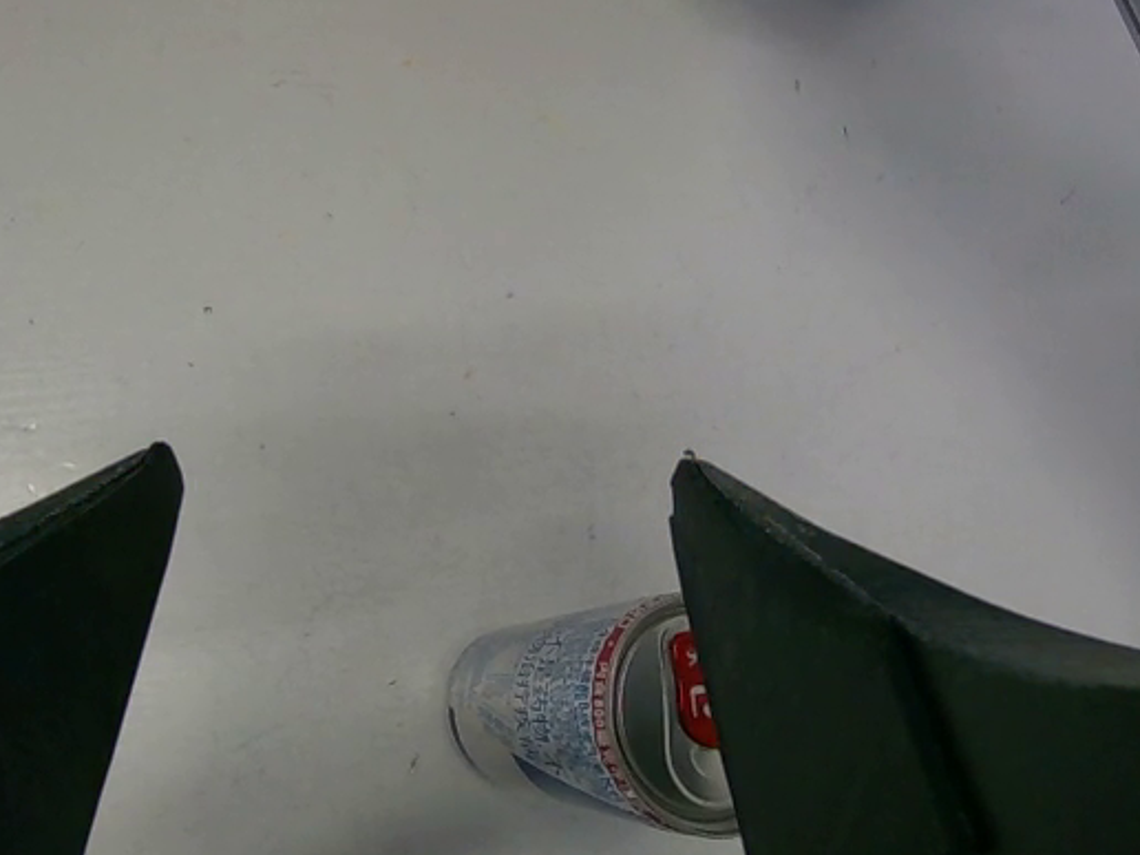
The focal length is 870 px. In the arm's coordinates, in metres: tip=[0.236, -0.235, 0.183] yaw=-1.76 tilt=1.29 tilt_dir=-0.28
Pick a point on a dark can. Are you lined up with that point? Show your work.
Dark can: pixel (584, 708)
Where the gripper would land if lowered straight down: (286, 601)
Gap right in the picture ≈ 0.054 m
Gap up in the picture ≈ -0.037 m
Picture right, in the arm's axes = (cos(yaw), sin(yaw)) = (cos(-1.76), sin(-1.76)) = (-0.188, -0.982)
Picture up, in the arm's axes = (-sin(yaw), cos(yaw)) = (0.982, -0.188)
Move = gap right * picture right + gap up * picture up = 0.054 * (-0.188, -0.982) + (-0.037) * (0.982, -0.188) = (-0.046, -0.046) m
Goal = tip + move = (0.236, -0.235) + (-0.046, -0.046) = (0.190, -0.281) m
Distance to move = sqrt((-0.046)^2 + (-0.046)^2) = 0.065 m
Lined up (within 0.02 m)? 0.065 >= 0.02, so no
